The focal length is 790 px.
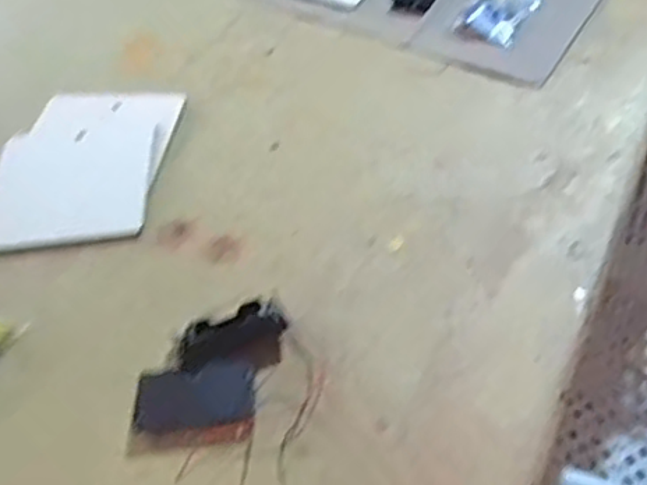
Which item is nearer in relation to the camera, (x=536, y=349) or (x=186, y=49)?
(x=536, y=349)

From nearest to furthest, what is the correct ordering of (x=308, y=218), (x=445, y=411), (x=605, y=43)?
(x=445, y=411)
(x=308, y=218)
(x=605, y=43)

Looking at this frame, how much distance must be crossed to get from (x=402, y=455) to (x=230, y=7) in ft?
1.35

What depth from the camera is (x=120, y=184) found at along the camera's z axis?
51.7 cm

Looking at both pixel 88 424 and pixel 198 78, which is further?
pixel 198 78

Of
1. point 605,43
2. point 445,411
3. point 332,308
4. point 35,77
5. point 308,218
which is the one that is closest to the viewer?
point 445,411

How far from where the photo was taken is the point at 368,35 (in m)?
0.60

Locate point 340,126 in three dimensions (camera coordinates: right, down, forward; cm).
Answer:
(1.2, -7.9, 53.8)

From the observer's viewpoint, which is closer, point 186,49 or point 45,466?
point 45,466

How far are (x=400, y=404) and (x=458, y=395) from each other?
29mm

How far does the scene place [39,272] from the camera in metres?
0.48

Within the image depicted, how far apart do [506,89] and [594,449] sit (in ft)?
1.40

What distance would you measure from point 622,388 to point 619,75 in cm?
42.1

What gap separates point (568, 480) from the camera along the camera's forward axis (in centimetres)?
46.1

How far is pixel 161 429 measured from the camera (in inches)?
16.09

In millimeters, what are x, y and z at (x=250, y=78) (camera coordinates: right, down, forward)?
(-53, -120, 584)

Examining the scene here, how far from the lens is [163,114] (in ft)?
1.85

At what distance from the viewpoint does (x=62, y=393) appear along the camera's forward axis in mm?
431

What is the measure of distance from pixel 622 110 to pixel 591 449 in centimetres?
41.4

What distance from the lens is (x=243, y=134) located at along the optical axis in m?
0.55

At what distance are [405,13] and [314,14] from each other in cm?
7.2

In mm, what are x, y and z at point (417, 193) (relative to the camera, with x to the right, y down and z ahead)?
(59, -31, 494)

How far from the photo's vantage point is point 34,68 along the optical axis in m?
0.64
